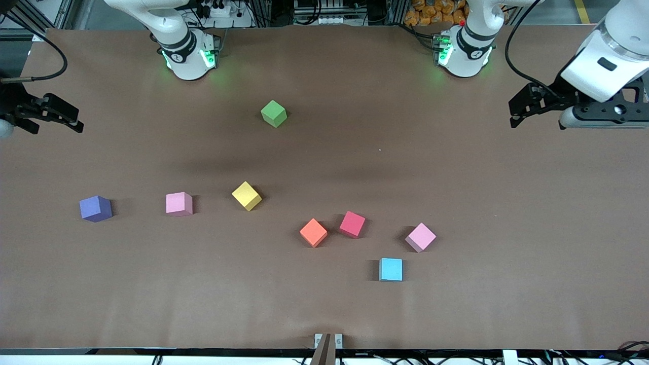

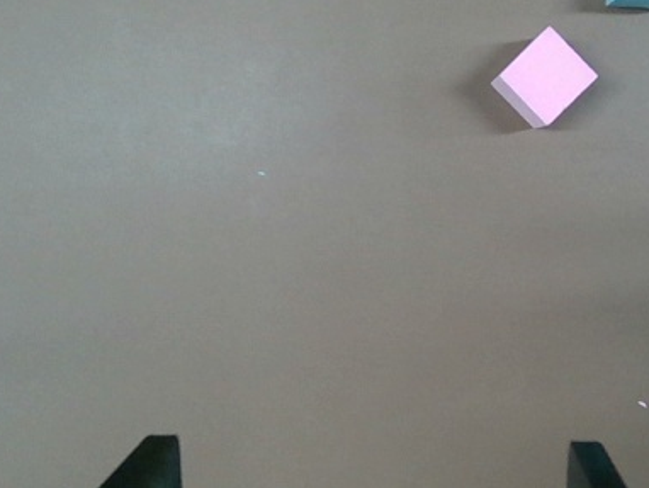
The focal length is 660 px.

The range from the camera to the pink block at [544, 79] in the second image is 0.529 metres.
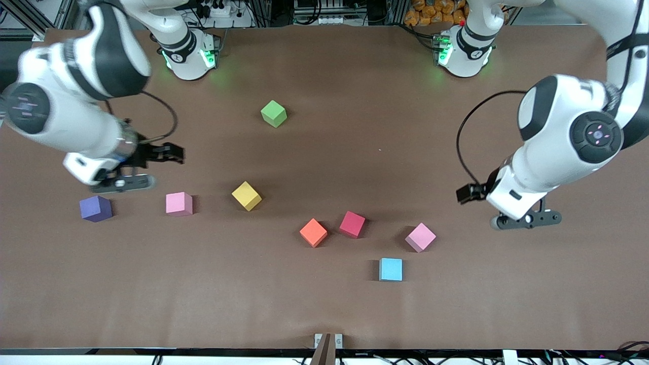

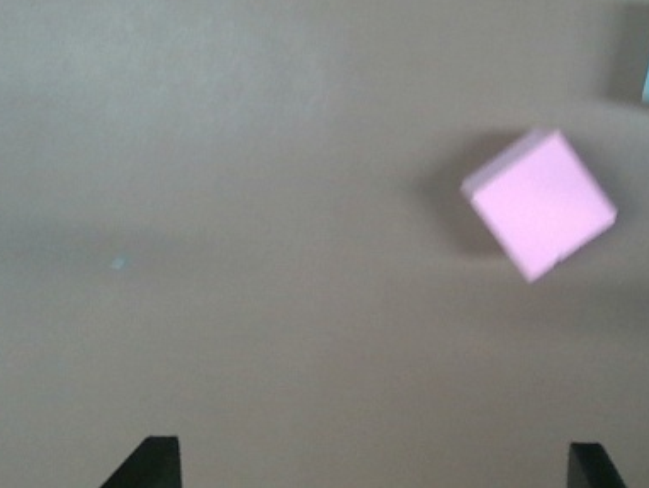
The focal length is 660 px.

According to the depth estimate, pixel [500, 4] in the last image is 0.395 metres from the camera.
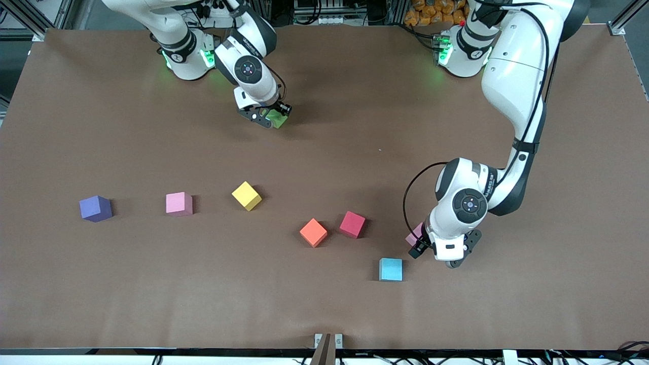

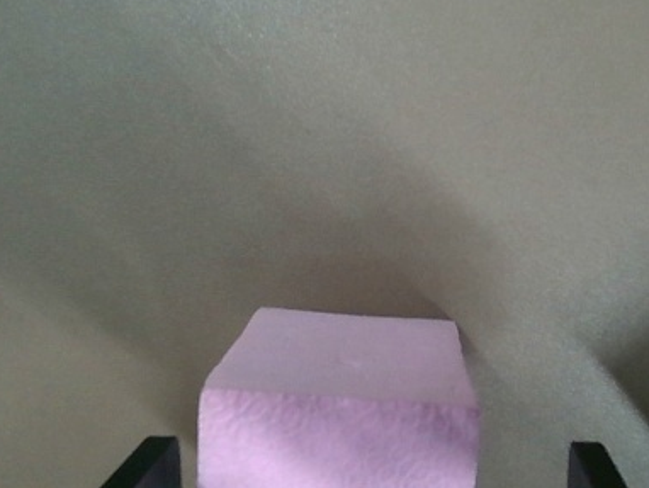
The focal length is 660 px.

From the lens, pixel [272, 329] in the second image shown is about 0.663 metres away.
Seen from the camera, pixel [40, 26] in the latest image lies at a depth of 0.197 metres.
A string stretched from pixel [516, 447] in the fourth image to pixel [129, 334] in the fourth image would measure 0.278 metres.
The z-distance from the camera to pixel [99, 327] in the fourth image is 0.472 metres.
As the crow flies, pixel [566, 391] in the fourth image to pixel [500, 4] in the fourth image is 0.263 metres.
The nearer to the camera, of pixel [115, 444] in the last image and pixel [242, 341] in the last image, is pixel [242, 341] in the last image.
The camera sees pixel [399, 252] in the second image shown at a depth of 0.634 metres.
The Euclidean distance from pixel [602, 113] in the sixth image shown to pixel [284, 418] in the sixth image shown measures 0.124 metres.
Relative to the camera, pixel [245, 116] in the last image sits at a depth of 0.195 metres.
